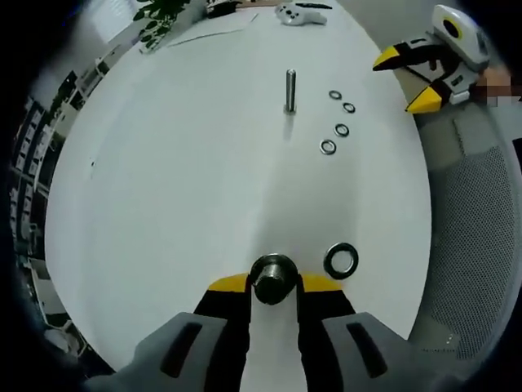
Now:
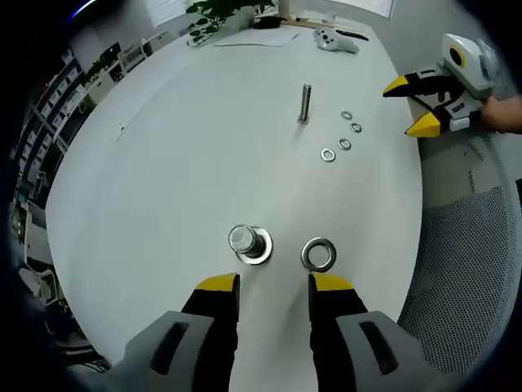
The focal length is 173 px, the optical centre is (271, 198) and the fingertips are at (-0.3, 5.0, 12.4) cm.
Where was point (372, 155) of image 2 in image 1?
[372, 137]
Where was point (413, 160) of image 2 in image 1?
[413, 134]
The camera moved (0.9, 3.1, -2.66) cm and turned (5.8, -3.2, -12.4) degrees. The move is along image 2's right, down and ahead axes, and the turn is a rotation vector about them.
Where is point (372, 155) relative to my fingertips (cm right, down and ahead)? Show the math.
Match in image 1: (372, 137)
Lens distortion: large, but it has little effect on this depth
Corrected for the turn = (372, 137) rotated by (-5.8, 3.2, 12.4) degrees = (392, 178)
Shift in y = 178 - 155 = 23 px
Pixels from centre = 178 - 198 = -20 px
Depth = (focal length × move down - pixels from centre × move ahead) / shift = (173 × 3.1 - (-20) × (-2.66)) / 23 = (536.3 - 53.2) / 23 = 483.1 / 23 = 21.0 cm
Right of the camera ≈ 14.3 cm
Down from the camera ≈ -6.1 cm
Offset = (right, down, depth) - fingertips = (14.3, -6.1, 21.0) - (-0.3, 5.0, 12.4) = (14.6, -11.1, 8.6) cm
Between the fingers? no
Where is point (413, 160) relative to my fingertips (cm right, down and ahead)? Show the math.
Match in image 1: (413, 134)
Lens distortion: large, but it has little effect on this depth
Corrected for the turn = (413, 134) rotated by (-5.8, 3.2, 12.4) degrees = (435, 184)
Shift in y = 184 - 160 = 24 px
Pixels from centre = 184 - 198 = -14 px
Depth = (focal length × move down - pixels from centre × move ahead) / shift = (173 × 3.1 - (-14) × (-2.66)) / 24 = (536.3 - 37.24) / 24 = 499.06 / 24 = 20.8 cm
Right of the camera ≈ 23.5 cm
Down from the camera ≈ -6.3 cm
Offset = (right, down, depth) - fingertips = (23.5, -6.3, 20.8) - (-0.3, 5.0, 12.4) = (23.8, -11.3, 8.4) cm
Between the fingers? no
